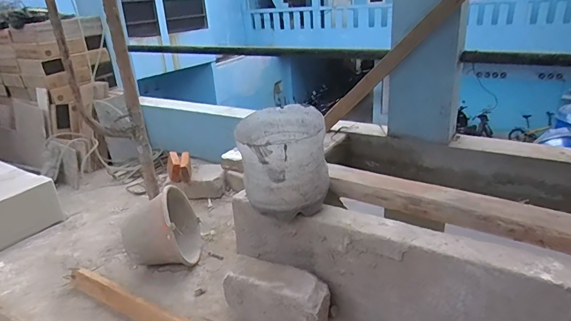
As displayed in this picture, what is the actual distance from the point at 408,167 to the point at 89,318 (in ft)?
4.27

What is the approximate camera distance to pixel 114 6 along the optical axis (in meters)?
1.26

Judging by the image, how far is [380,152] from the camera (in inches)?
68.07

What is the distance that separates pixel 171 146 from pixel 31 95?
0.86m

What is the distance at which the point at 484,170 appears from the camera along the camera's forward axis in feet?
4.89

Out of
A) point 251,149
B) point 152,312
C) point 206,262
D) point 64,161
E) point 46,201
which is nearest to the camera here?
point 251,149

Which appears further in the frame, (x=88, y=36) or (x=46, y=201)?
(x=88, y=36)

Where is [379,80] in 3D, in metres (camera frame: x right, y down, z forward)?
(0.380, -0.323, 1.618)

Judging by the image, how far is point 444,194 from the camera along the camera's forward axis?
107.1cm

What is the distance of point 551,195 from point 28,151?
8.161ft

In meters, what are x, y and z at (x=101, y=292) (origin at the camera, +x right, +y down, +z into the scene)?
(-0.589, 0.424, 1.280)

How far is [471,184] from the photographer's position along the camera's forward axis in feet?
5.17

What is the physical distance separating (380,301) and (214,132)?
4.540ft

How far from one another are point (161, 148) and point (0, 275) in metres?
1.11

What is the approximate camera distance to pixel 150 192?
59.48 inches

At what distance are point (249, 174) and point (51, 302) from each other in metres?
0.82

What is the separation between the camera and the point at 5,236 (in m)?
1.62

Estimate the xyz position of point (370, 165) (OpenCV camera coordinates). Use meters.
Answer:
(0.380, 0.024, 1.786)

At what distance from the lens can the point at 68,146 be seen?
210.6 centimetres

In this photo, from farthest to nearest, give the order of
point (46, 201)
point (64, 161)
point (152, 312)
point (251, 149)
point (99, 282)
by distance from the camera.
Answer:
point (64, 161) → point (46, 201) → point (99, 282) → point (152, 312) → point (251, 149)

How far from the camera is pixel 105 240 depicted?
1.62m

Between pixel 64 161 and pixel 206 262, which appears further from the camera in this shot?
pixel 64 161

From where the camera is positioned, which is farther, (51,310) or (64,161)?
(64,161)
